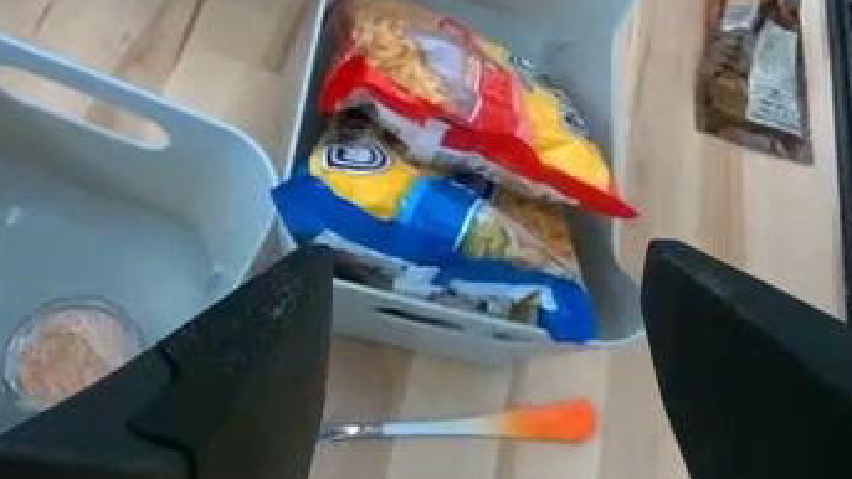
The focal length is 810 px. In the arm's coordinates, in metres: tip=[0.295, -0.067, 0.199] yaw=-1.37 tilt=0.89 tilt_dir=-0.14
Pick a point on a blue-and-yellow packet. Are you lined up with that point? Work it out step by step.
Blue-and-yellow packet: at (426, 227)
Going straight down, the gripper lands at: (227, 440)
Gap right in the image ~ 0.038 m
Gap up in the image ~ 0.053 m
Image right, in the arm's axes = (cos(yaw), sin(yaw)) = (cos(-1.37), sin(-1.37)) = (0.199, -0.980)
Image up, in the arm's axes = (-sin(yaw), cos(yaw)) = (0.980, 0.199)
Move = gap right * image right + gap up * image up = 0.038 * (0.199, -0.980) + 0.053 * (0.980, 0.199) = (0.060, -0.027) m
Goal = tip + move = (0.295, -0.067) + (0.060, -0.027) = (0.355, -0.094) m
Distance to move = sqrt(0.060**2 + (-0.027)**2) = 0.066 m
Lined up (within 0.02 m)? 0.066 >= 0.02, so no
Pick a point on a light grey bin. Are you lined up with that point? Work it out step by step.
Light grey bin: at (152, 165)
Going straight down, the gripper lands at: (227, 440)
Gap right in the image ~ -0.041 m
Gap up in the image ~ 0.084 m
Image right, in the arm's axes = (cos(yaw), sin(yaw)) = (cos(-1.37), sin(-1.37)) = (0.199, -0.980)
Image up, in the arm's axes = (-sin(yaw), cos(yaw)) = (0.980, 0.199)
Move = gap right * image right + gap up * image up = -0.041 * (0.199, -0.980) + 0.084 * (0.980, 0.199) = (0.074, 0.057) m
Goal = tip + move = (0.295, -0.067) + (0.074, 0.057) = (0.369, -0.010) m
Distance to move = sqrt(0.074**2 + 0.057**2) = 0.093 m
Lined up (within 0.02 m)? 0.093 >= 0.02, so no
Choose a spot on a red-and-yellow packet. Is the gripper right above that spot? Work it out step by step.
Red-and-yellow packet: at (475, 102)
Going straight down, the gripper lands at: (227, 440)
Gap right in the image ~ 0.056 m
Gap up in the image ~ 0.099 m
Image right, in the arm's axes = (cos(yaw), sin(yaw)) = (cos(-1.37), sin(-1.37)) = (0.199, -0.980)
Image up, in the arm's axes = (-sin(yaw), cos(yaw)) = (0.980, 0.199)
Move = gap right * image right + gap up * image up = 0.056 * (0.199, -0.980) + 0.099 * (0.980, 0.199) = (0.108, -0.035) m
Goal = tip + move = (0.295, -0.067) + (0.108, -0.035) = (0.403, -0.102) m
Distance to move = sqrt(0.108**2 + (-0.035)**2) = 0.114 m
Lined up (within 0.02 m)? 0.114 >= 0.02, so no
